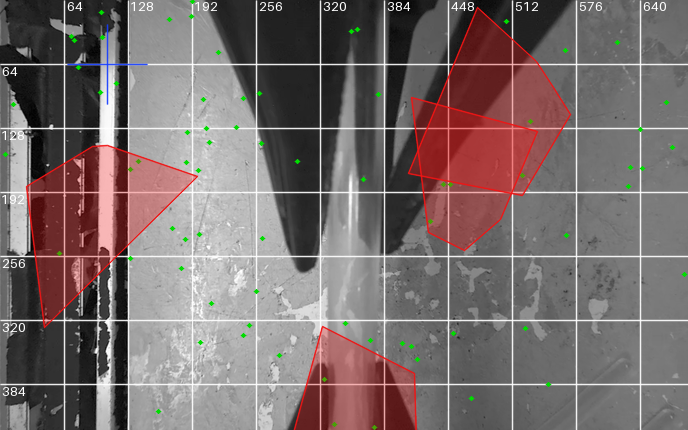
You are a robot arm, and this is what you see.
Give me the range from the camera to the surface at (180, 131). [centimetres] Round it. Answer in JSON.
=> {"value_cm": 19}
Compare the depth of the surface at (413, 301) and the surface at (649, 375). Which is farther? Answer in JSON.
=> {"value": "surface at (649, 375)"}
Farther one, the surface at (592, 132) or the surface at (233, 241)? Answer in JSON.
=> {"value": "surface at (592, 132)"}
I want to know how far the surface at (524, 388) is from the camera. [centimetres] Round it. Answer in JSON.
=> {"value_cm": 23}
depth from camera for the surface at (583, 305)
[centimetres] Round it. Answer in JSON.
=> {"value_cm": 24}
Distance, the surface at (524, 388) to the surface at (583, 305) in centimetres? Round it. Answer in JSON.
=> {"value_cm": 9}
